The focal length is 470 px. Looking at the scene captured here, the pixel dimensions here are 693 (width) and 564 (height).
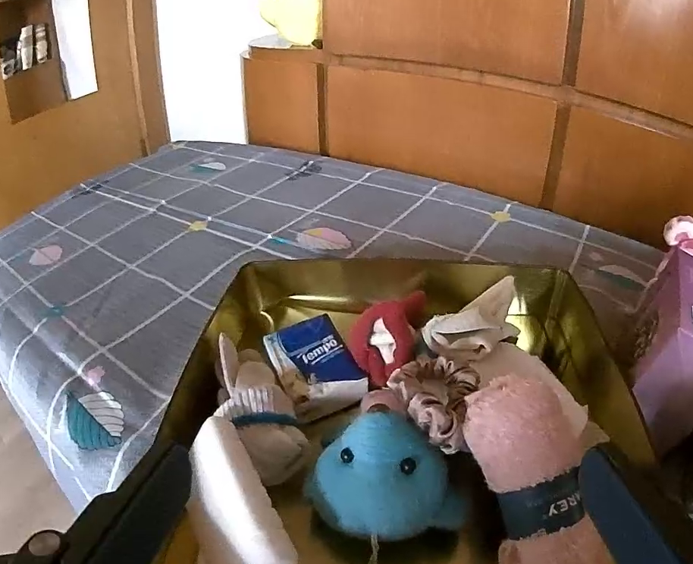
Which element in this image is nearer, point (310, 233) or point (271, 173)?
point (310, 233)

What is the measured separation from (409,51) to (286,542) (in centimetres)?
64.3

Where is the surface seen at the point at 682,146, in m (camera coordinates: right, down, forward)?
(0.412, -0.178, 0.455)

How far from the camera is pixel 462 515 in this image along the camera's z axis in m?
0.226

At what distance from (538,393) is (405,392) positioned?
7.1cm

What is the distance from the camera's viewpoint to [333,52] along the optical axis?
2.313 ft

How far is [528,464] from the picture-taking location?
0.202 m

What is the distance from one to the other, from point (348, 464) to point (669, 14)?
58.3 cm

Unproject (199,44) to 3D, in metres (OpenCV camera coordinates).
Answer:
(-0.584, -0.920, 1.583)

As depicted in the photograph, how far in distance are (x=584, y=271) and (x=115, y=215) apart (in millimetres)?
626

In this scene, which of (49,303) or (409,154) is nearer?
(49,303)

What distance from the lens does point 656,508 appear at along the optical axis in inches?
2.69

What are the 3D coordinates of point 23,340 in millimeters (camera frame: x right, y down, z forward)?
(-341, 55, 403)

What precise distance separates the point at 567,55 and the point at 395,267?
38.0 centimetres

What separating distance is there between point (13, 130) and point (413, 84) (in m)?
1.518

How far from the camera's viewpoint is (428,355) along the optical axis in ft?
0.987

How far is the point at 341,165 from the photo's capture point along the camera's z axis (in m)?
0.730

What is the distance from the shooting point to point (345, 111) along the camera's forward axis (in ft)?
2.448

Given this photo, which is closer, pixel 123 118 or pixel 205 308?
pixel 205 308

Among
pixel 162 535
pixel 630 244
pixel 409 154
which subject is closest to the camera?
pixel 162 535

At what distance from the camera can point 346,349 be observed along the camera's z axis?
12.92 inches

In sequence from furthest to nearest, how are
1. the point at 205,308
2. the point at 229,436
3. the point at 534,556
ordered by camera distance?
1. the point at 205,308
2. the point at 229,436
3. the point at 534,556

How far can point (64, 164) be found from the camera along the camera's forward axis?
157.9 centimetres
